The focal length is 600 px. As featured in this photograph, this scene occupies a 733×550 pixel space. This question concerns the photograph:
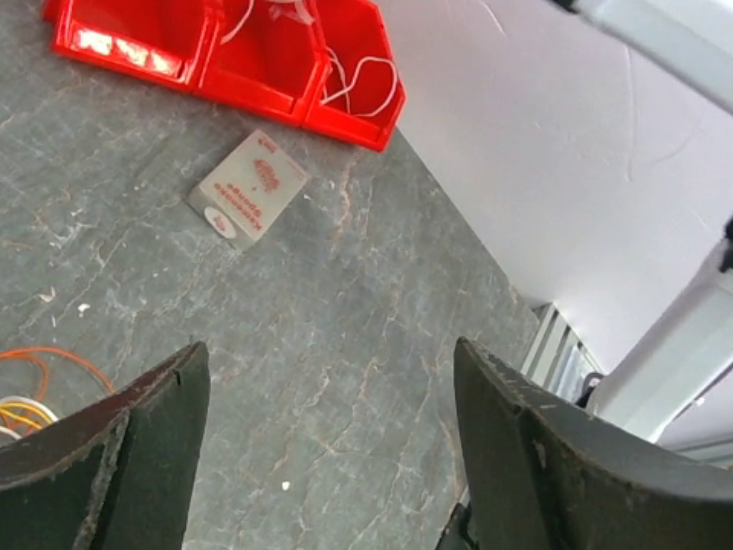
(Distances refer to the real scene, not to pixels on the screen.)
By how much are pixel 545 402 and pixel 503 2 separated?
709 millimetres

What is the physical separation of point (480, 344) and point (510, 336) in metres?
0.070

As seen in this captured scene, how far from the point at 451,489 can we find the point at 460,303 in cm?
22.6

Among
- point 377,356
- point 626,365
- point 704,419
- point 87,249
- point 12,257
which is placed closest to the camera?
point 12,257

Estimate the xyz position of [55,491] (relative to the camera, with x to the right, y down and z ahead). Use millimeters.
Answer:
(-35, 24, 66)

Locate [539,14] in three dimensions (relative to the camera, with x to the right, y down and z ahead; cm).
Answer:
(19.9, -30.1, 69.8)

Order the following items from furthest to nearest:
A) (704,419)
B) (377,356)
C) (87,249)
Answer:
(704,419) → (377,356) → (87,249)

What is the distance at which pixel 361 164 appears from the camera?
70.2 centimetres

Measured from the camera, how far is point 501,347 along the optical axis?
744 mm

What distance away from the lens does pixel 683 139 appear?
0.691 m

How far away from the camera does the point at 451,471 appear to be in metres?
0.596

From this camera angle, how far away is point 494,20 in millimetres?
723

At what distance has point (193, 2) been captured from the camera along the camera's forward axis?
0.526 metres

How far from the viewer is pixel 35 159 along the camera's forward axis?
1.415 ft

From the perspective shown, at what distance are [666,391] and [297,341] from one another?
306 millimetres

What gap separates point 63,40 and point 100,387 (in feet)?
0.880

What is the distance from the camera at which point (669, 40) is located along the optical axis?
0.381 m

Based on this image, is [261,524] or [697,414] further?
[697,414]

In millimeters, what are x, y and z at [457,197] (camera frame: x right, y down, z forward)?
(124, -106, 832)

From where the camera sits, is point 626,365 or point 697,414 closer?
point 626,365

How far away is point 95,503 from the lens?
0.077m

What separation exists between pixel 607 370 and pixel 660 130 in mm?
360

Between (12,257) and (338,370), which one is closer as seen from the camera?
(12,257)
